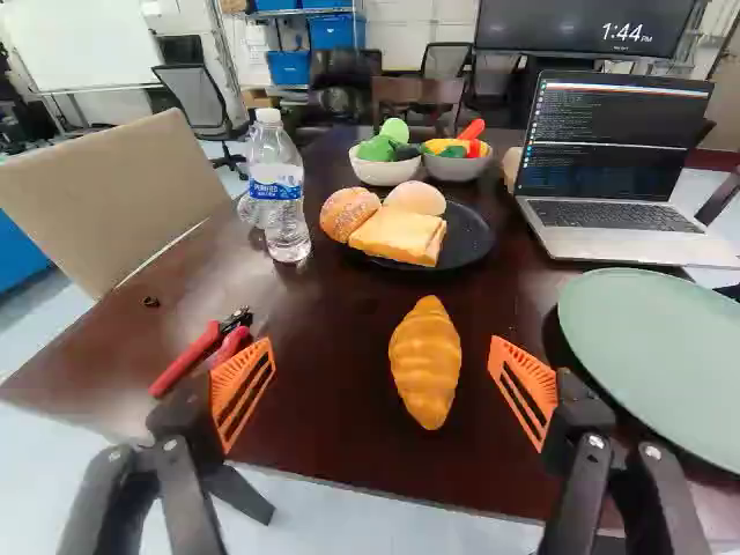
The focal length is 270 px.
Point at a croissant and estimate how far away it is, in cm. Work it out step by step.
Location: (424, 353)
Edges: (391, 363), (460, 363)
Apparent size = 460 - 391 = 69 px
True size: about 6.0 cm
Distance from the camera = focal length * true size / apparent size = 270 * 6.0 / 69 = 23.5 cm
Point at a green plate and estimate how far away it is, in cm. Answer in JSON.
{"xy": [653, 335], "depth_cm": 28.8}
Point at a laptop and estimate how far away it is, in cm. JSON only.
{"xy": [609, 141], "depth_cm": 48.9}
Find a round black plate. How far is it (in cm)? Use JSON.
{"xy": [468, 239], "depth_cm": 43.9}
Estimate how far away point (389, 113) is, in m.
1.02
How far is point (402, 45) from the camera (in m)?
3.17
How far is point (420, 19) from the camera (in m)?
3.00
